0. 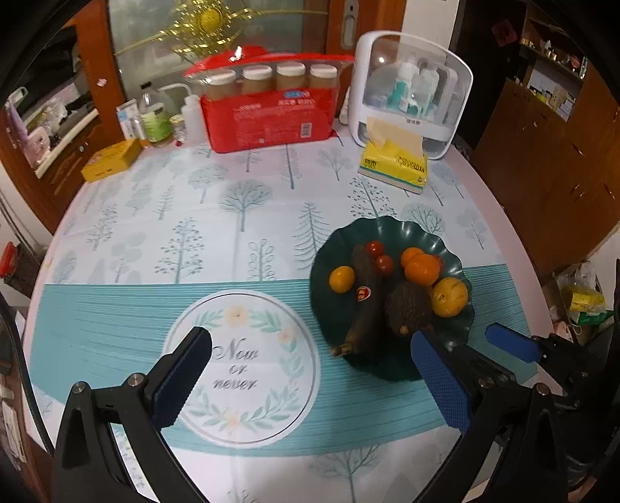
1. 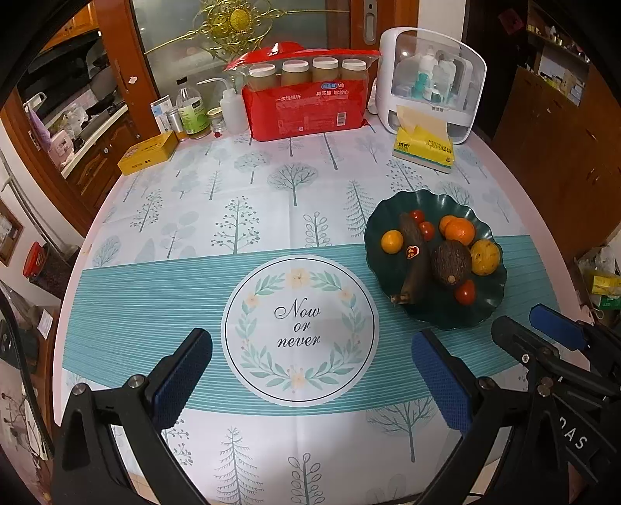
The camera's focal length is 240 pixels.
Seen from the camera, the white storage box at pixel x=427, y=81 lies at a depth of 40.8 cm.
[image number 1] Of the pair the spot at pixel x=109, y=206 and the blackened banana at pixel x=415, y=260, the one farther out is the spot at pixel x=109, y=206.
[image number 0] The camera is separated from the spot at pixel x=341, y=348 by 23.5 cm.
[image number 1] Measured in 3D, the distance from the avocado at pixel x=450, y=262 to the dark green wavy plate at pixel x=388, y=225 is 12.0 cm.
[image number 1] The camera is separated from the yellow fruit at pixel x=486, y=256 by 27.0 cm.
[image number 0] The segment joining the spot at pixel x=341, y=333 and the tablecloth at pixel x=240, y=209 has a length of 25.6 cm.
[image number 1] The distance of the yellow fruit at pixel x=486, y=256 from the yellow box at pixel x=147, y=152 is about 77.9 cm.
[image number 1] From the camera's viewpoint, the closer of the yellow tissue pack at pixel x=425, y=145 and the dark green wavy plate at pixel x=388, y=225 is the dark green wavy plate.
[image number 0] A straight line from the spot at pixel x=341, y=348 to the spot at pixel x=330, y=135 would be 48.8 cm long.
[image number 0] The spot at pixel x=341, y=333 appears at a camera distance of 26.6 cm.
